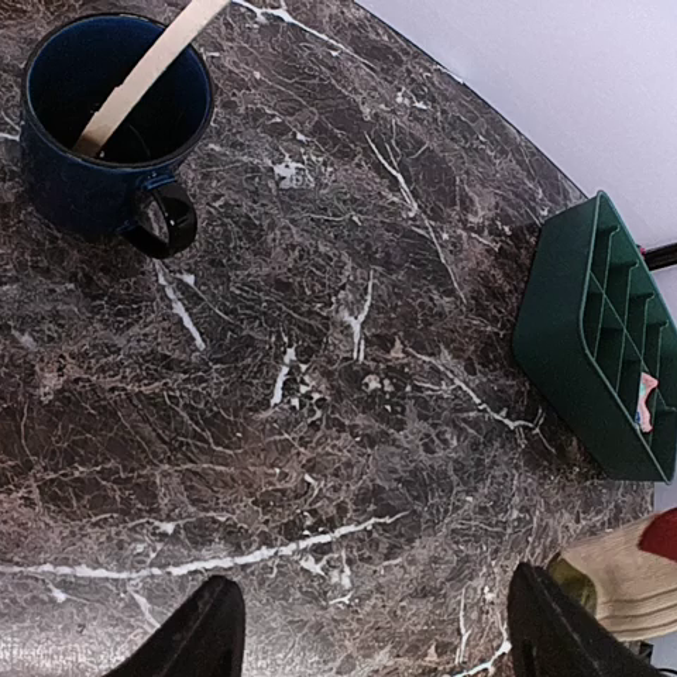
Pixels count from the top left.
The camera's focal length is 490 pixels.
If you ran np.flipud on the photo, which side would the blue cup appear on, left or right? left
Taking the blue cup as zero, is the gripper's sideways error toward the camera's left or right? right
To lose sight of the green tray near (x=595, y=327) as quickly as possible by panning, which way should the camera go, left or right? left
